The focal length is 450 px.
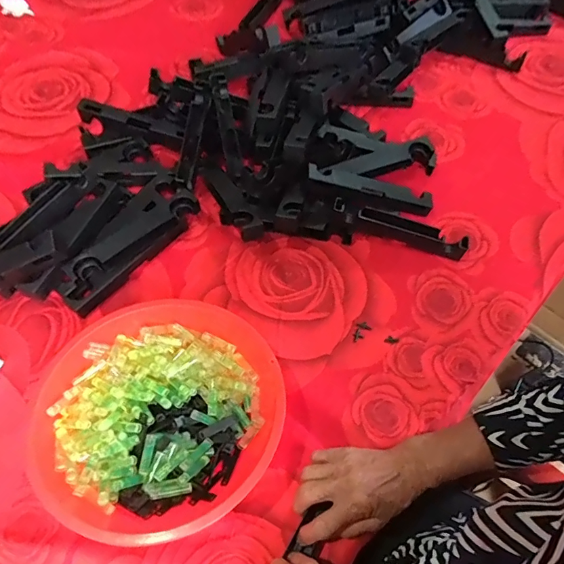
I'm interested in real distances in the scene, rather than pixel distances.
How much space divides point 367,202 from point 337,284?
0.451ft

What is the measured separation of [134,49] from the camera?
1.018 m

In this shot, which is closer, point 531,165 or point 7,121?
point 531,165

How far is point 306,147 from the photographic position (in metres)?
0.659

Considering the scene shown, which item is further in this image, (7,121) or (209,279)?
(7,121)

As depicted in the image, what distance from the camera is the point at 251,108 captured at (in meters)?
0.886

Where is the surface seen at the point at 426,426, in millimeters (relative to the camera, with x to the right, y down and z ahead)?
(173, 175, 513)

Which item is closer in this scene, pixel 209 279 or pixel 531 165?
pixel 209 279

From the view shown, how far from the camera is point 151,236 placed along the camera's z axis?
0.650 meters

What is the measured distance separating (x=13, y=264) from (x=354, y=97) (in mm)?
617

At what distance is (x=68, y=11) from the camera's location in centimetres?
112.6

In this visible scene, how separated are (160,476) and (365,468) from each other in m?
0.213

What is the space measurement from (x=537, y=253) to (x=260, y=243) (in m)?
0.425

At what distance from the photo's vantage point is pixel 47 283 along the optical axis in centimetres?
59.2

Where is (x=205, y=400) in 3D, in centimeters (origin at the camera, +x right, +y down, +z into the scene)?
(-8.4, 13.4, 49.6)

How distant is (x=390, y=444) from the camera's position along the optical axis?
0.489m

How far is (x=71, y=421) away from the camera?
462 mm

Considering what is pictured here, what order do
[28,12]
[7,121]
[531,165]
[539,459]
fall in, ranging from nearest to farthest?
[539,459]
[531,165]
[7,121]
[28,12]

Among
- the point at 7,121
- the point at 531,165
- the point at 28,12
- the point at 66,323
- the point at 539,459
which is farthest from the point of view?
the point at 28,12

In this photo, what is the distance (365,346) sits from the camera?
1.851ft

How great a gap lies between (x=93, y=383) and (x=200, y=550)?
21.1cm

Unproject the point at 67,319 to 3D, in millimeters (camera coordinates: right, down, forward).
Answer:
(-278, 53, 606)

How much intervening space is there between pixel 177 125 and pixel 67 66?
365 millimetres
